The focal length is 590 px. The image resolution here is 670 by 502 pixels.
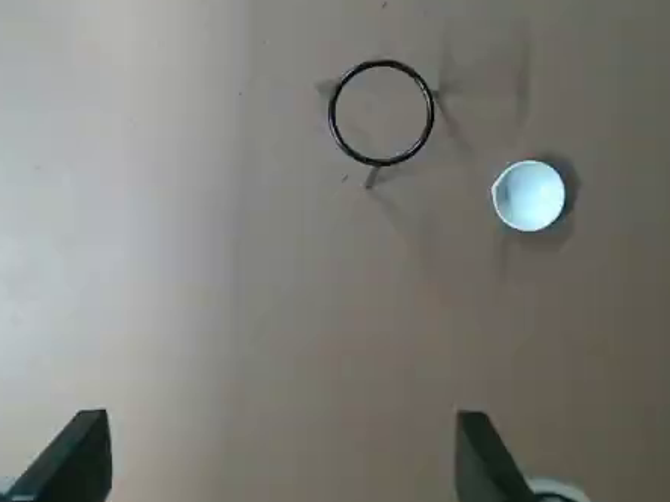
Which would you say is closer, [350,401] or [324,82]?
[324,82]

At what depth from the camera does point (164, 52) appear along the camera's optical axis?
0.56 m

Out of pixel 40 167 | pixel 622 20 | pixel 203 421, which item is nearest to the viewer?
pixel 622 20

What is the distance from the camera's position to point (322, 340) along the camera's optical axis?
609 mm

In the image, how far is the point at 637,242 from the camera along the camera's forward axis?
58.2 cm

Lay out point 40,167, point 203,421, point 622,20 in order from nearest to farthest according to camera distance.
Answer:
1. point 622,20
2. point 40,167
3. point 203,421

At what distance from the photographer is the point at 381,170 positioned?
0.58m

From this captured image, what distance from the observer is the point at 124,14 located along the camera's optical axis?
0.56 metres

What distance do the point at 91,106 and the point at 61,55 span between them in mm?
59

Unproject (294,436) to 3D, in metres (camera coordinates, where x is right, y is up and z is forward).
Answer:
(-0.043, -0.194, 0.628)

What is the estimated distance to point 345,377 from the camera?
0.61 meters

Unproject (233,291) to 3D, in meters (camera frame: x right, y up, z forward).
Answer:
(-0.104, -0.041, 0.603)

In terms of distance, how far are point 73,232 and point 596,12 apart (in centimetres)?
56.1

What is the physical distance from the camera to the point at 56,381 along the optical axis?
62.8cm

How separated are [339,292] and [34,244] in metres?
0.32

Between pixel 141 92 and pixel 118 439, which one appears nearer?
pixel 141 92

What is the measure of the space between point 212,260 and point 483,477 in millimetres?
508

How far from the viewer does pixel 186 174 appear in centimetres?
58.4

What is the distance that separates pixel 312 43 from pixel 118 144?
220 millimetres

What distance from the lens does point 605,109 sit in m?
0.56

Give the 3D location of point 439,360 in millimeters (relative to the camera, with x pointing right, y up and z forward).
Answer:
(106, -111, 609)

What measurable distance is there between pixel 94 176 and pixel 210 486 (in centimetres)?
35.2

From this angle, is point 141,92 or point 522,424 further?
point 522,424
